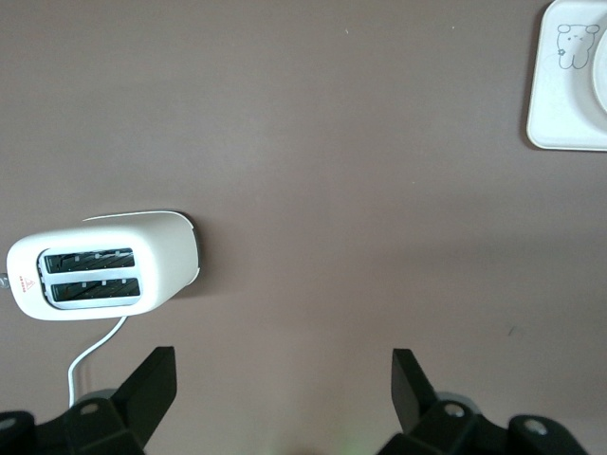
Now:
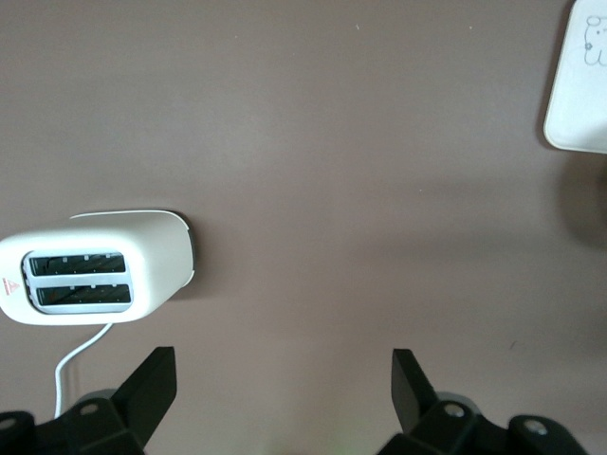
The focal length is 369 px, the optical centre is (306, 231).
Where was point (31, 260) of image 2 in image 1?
[46, 258]
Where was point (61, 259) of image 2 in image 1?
[73, 258]
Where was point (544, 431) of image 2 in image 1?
on the gripper
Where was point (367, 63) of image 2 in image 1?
[357, 64]
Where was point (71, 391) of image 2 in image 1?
[83, 391]
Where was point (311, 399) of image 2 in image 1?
[316, 392]
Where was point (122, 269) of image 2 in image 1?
[132, 264]
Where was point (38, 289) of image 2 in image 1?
[52, 286]
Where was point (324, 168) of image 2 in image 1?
[321, 165]
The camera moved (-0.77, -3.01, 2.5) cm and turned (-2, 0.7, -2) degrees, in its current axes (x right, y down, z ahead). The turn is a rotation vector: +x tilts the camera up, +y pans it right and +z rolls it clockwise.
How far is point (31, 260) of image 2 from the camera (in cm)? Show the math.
In image 1: (46, 258)
Lens distortion: small
Corrected for the turn = (46, 258) rotated by (2, -0.7, 2) degrees = (39, 236)
Parallax in y = 236 - 260 = -24 px
Pixels from centre = 236 - 231 = 5 px
Depth = (focal length · move down - pixels from centre · move ahead) / parallax = (369 · (-3.01) - 5 · 2.5) / (-24) = (-1110.69 - 12.5) / (-24) = -1123.19 / (-24) = 46.8 cm
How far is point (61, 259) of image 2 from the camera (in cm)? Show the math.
In image 1: (73, 258)
Lens distortion: small
Corrected for the turn = (73, 258) rotated by (2, -0.7, 2) degrees = (66, 237)
Parallax in y = 237 - 259 = -22 px
Pixels from centre = 237 - 231 = 6 px
Depth = (focal length · move down - pixels from centre · move ahead) / parallax = (369 · (-3.01) - 6 · 2.5) / (-22) = (-1110.69 - 15) / (-22) = -1125.69 / (-22) = 51.2 cm
